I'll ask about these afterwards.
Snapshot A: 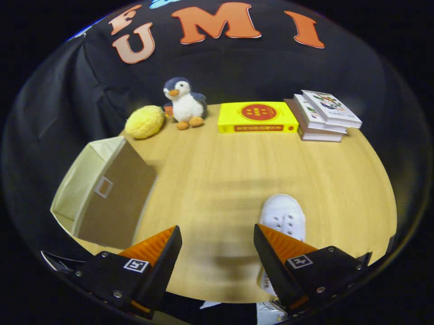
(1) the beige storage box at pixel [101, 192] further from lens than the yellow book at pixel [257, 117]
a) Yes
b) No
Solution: b
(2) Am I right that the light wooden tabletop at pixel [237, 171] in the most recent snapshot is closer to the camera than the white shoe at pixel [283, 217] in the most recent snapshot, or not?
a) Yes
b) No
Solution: b
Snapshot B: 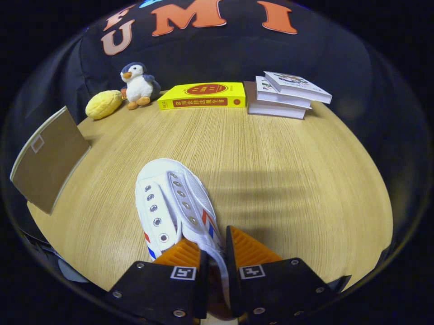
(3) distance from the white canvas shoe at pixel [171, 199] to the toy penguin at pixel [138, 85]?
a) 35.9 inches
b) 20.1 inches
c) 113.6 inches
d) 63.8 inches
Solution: b
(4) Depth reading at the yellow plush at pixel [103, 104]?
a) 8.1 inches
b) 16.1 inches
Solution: b
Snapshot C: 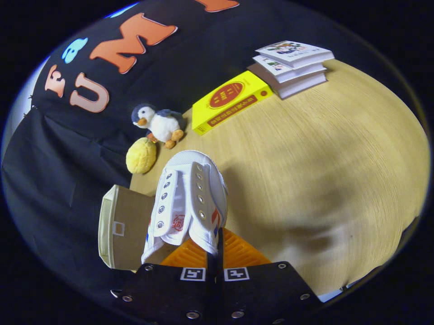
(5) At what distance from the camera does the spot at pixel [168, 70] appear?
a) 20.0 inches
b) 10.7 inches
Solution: a
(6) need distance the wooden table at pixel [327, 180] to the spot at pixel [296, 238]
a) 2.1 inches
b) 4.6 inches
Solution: b
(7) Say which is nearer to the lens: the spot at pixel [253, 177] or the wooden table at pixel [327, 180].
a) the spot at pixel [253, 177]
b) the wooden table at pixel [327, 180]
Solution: b
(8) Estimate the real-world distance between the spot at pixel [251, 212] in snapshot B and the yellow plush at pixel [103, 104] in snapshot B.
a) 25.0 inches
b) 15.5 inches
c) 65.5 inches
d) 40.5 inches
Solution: a
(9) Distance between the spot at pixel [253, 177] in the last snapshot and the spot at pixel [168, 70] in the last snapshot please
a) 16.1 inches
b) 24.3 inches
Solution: b
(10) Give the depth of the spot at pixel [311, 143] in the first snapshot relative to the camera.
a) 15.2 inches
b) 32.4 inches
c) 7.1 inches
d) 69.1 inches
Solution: a
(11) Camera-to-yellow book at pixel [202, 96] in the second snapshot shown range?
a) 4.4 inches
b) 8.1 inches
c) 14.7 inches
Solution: c
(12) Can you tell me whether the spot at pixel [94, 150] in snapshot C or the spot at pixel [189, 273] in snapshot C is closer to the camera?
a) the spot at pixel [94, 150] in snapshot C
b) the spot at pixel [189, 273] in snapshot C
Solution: b
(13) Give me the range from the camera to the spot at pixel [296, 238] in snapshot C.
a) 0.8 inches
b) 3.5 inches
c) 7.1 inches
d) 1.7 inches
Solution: c
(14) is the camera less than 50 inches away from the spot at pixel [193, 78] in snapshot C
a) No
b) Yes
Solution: b
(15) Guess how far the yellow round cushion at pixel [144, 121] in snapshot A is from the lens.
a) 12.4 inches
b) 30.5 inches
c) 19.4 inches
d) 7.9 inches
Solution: c
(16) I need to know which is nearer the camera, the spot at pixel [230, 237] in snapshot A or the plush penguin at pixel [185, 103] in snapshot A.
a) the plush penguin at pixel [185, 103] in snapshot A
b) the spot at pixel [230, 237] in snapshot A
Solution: b
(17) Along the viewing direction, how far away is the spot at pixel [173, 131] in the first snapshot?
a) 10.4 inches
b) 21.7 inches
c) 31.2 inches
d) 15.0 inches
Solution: b
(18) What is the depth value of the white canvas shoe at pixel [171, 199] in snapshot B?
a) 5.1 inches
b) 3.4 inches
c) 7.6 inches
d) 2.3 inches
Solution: a
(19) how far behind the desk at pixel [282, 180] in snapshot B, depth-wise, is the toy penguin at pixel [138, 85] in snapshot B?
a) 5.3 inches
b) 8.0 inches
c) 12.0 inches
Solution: b
